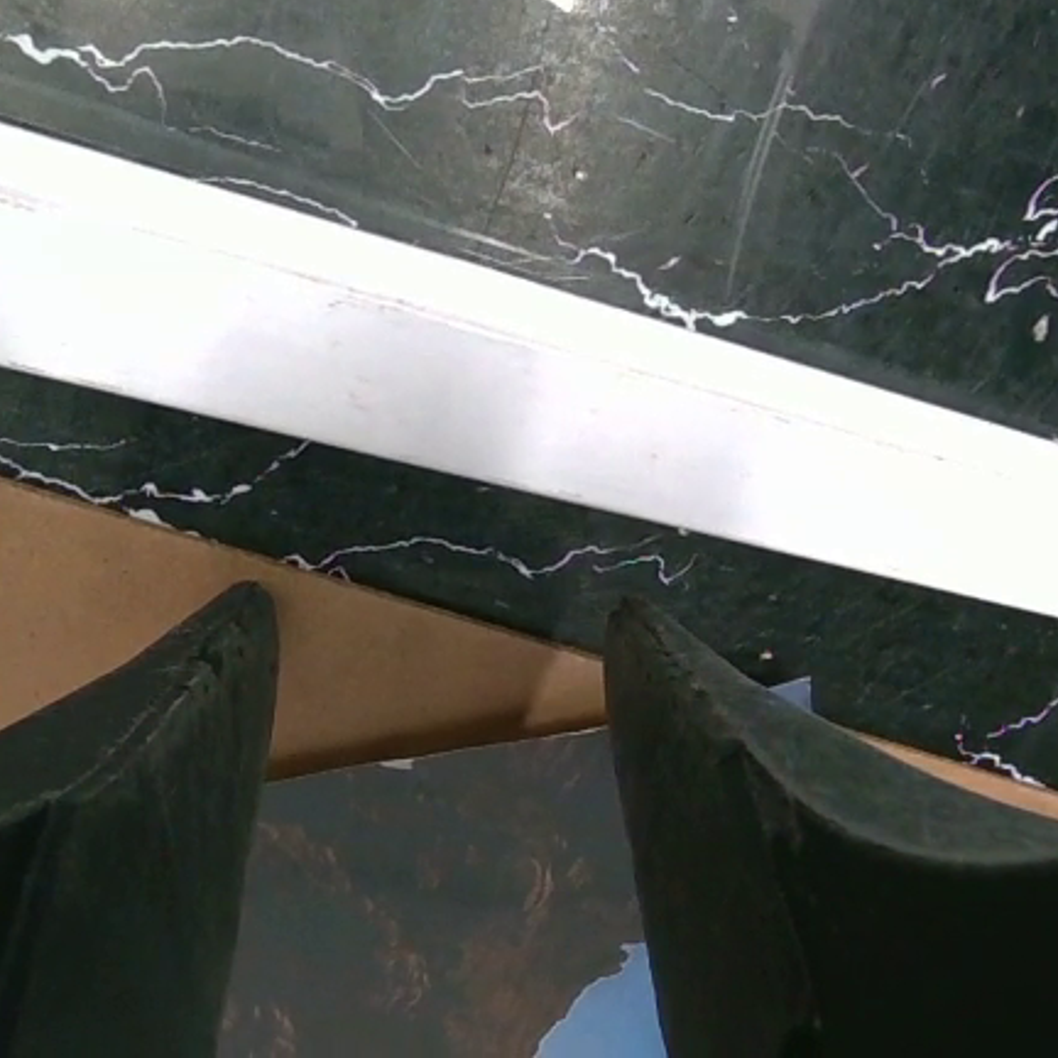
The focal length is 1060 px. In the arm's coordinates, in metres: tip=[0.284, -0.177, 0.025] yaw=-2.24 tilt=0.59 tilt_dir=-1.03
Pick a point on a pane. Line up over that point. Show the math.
Pane: at (1046, 153)
Going straight down, the gripper lands at: (423, 581)
Offset right in the image ≈ 0.095 m
Offset up in the image ≈ 0.061 m
Image right, in the arm's axes = (cos(yaw), sin(yaw)) = (cos(-2.24), sin(-2.24)) = (-0.620, -0.784)
Image up, in the arm's axes = (-sin(yaw), cos(yaw)) = (0.784, -0.620)
Move = offset right × image right + offset up × image up = 0.095 × (-0.620, -0.784) + 0.061 × (0.784, -0.620) = (-0.011, -0.112) m
Target = tip + move = (0.284, -0.177) + (-0.011, -0.112) = (0.273, -0.289) m
Length of the move = √((-0.011)² + (-0.112)²) = 0.113 m
Lined up to begin with (within 0.02 m)? 0.113 ≥ 0.02, so no
